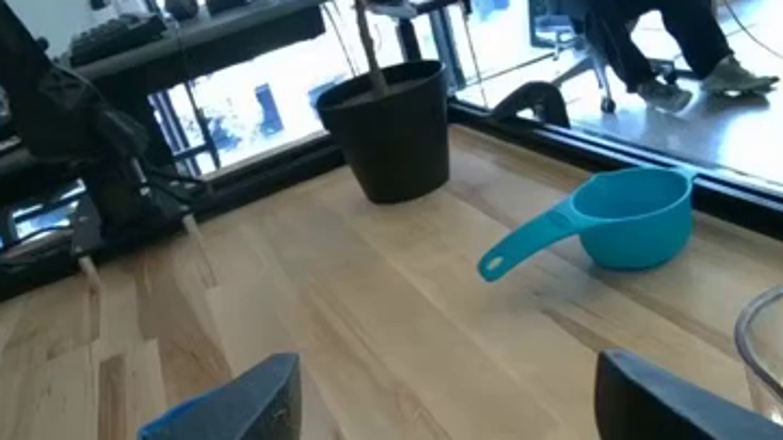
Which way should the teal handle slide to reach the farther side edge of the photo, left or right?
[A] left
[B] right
A

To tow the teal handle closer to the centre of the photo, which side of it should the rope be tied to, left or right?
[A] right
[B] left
B

